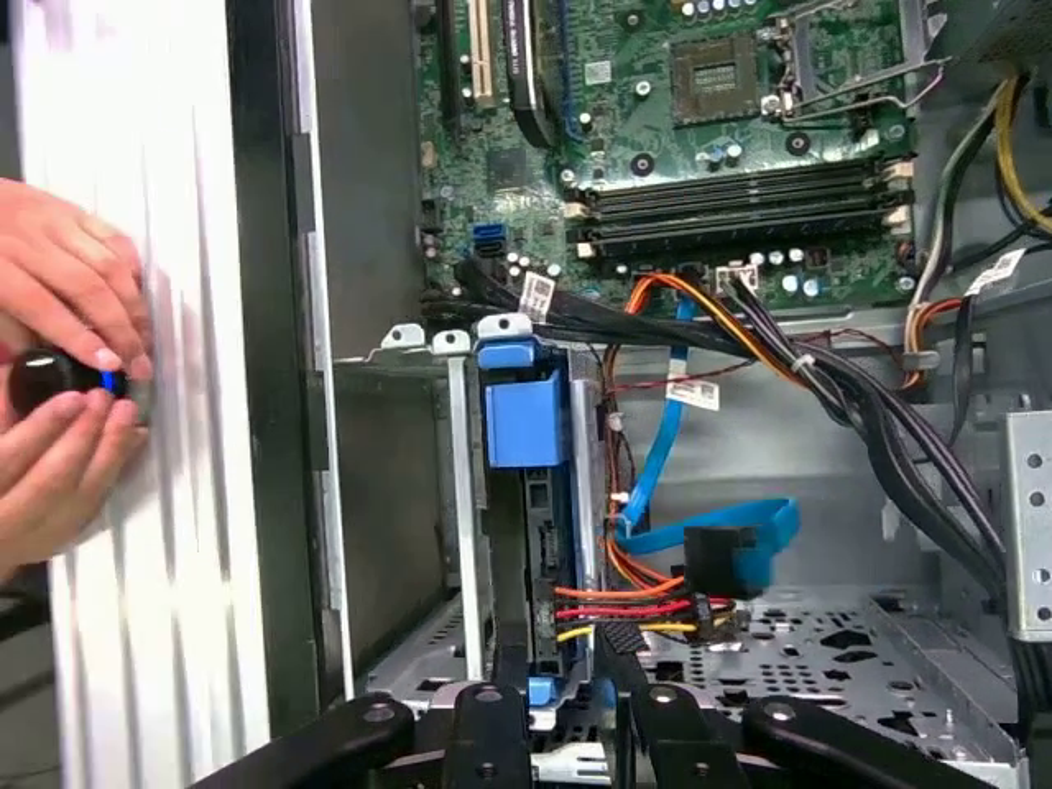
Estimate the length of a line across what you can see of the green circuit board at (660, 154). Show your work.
Real span ≈ 24.4 cm
Edges: (421, 154), (908, 154)
Span in pixels = 908 − 421 = 487 px
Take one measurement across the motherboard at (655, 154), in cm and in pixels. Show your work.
Real span ≈ 24.5 cm
Edges: (421, 154), (909, 154)
Span in pixels = 909 − 421 = 488 px
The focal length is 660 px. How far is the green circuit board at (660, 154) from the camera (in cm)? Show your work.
Distance = focal length × real span / span in pixels = 660 × 24.4 / 487 = 33.1 cm
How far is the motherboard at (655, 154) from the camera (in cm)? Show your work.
Distance = focal length × real span / span in pixels = 660 × 24.5 / 488 = 33.1 cm
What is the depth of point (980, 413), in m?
0.251
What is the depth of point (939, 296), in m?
0.304
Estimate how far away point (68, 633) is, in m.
0.440
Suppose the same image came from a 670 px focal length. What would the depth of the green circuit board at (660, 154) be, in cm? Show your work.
Distance = focal length × real span / span in pixels = 670 × 24.4 / 487 = 33.6 cm
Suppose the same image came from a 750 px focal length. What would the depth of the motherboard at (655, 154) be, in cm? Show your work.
Distance = focal length × real span / span in pixels = 750 × 24.5 / 488 = 37.7 cm
